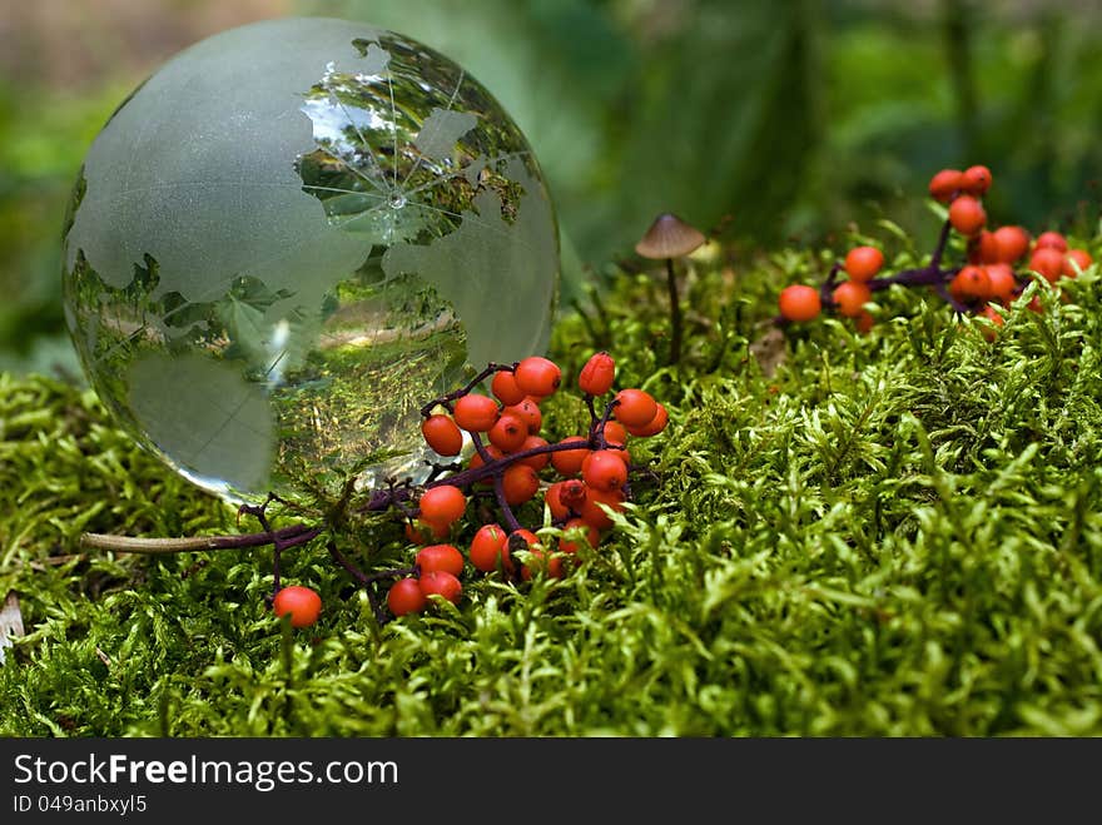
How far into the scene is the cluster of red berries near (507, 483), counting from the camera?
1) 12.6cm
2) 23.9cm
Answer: 2
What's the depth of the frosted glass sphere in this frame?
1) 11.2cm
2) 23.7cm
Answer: 2
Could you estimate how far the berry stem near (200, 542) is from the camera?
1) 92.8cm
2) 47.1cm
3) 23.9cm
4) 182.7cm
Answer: 3
